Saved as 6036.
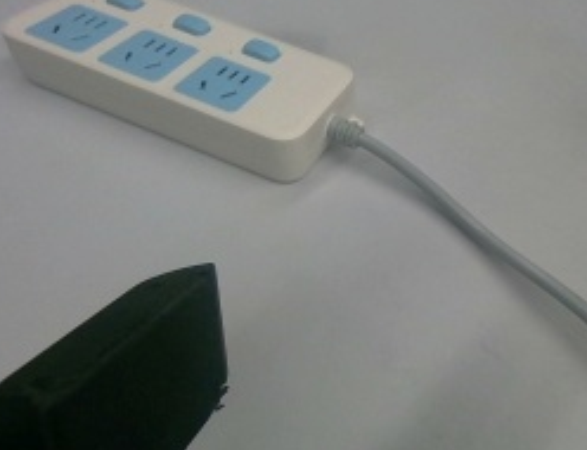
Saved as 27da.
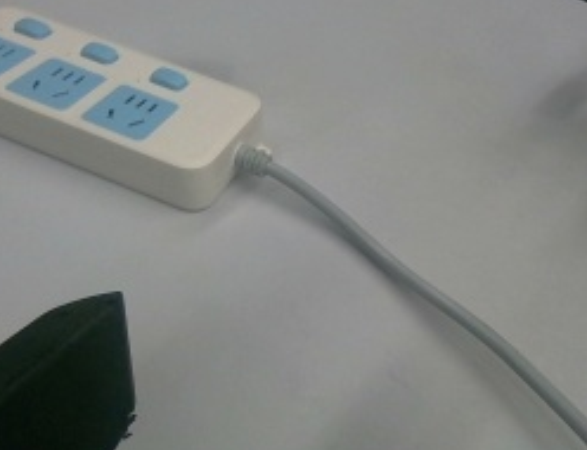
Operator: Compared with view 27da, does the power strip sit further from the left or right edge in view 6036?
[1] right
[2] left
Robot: 2
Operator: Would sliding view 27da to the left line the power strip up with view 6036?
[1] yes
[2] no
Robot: 2
